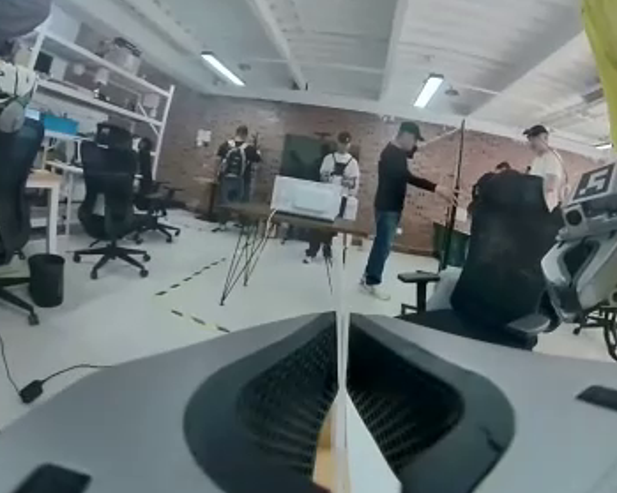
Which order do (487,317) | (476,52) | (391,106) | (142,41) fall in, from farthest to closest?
(391,106)
(142,41)
(476,52)
(487,317)

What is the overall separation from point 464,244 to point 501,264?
150.01 inches

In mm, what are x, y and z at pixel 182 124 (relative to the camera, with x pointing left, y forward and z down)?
(2753, 5105, -2461)

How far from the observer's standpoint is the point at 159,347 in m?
1.461

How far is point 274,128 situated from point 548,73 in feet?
15.594

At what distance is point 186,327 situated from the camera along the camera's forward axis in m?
1.709

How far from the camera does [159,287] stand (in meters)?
2.137

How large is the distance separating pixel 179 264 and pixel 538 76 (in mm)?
5060

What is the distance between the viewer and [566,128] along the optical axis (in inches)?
137.40

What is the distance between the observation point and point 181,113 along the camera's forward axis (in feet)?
16.620

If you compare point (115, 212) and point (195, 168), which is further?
point (195, 168)

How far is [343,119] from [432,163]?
6.469 feet

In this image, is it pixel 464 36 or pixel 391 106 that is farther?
pixel 391 106

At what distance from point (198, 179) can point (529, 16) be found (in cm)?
591.7

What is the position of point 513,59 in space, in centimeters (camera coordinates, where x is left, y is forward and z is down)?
(-256.9, 219.7, -224.8)

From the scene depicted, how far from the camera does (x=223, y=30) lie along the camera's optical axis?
3038 millimetres

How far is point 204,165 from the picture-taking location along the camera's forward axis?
5.204 metres

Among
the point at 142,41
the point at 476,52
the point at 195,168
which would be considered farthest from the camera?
the point at 195,168

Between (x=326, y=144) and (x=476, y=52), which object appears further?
(x=326, y=144)

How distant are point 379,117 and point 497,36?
283.2cm

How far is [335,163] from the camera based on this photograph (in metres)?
3.285

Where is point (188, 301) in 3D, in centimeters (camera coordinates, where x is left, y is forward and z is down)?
(91.2, 204.0, 43.8)

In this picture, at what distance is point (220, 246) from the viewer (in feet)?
11.835
